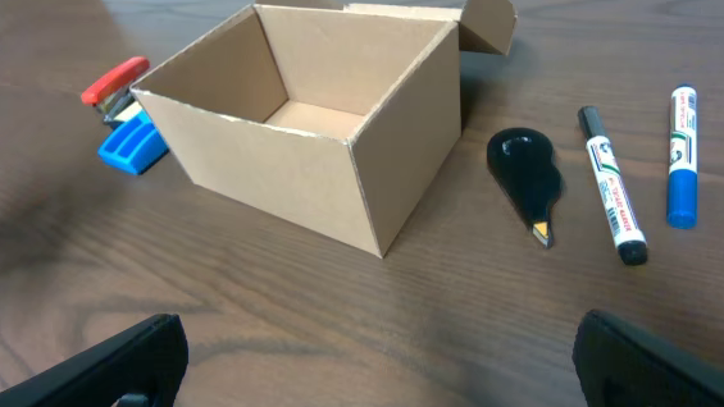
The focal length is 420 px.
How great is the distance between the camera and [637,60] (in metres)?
0.361

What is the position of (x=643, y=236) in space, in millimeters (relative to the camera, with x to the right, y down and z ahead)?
(161, 19, 230)

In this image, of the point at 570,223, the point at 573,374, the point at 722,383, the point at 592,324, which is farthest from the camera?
the point at 570,223

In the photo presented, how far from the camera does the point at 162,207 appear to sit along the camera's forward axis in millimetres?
354

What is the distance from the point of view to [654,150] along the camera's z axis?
0.945ft

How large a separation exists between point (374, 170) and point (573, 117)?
196mm

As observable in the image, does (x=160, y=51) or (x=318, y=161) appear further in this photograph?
(x=160, y=51)

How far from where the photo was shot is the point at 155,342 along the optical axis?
87mm

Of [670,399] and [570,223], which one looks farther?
[570,223]

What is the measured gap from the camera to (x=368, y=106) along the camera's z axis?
36.8cm

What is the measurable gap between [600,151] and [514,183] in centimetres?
6.5

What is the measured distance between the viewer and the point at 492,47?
12.60 inches

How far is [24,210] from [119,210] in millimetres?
106

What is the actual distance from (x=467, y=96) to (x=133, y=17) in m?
0.632

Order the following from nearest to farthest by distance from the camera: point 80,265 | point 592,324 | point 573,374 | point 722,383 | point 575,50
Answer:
point 722,383 < point 592,324 < point 573,374 < point 80,265 < point 575,50

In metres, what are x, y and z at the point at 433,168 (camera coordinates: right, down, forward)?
(0.054, -0.027, 0.310)

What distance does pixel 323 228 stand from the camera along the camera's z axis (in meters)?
0.286

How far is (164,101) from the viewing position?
275 millimetres

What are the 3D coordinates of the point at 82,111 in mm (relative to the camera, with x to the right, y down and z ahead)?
(-335, -110, 503)

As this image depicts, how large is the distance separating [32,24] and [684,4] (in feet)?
3.419

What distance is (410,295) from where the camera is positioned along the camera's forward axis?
253 mm

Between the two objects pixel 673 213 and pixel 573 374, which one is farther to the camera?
pixel 673 213

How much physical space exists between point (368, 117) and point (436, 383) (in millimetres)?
143
